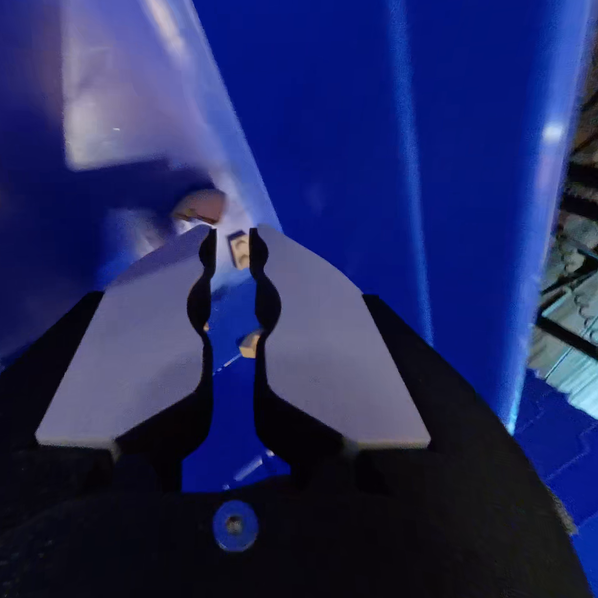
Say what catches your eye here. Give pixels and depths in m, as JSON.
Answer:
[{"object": "blue bin", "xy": [322, 45], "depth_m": 0.079}]

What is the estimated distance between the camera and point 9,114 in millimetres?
94

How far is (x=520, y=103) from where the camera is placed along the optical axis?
0.06 m

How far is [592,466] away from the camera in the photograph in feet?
1.12

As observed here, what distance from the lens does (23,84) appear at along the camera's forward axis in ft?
0.30

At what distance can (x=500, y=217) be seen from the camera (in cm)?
8.3

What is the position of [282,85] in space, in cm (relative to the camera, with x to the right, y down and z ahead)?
(-0.5, -5.8, 10.0)

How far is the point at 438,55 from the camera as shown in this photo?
64mm

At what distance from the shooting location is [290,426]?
73 millimetres

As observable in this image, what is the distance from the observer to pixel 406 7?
0.200 feet
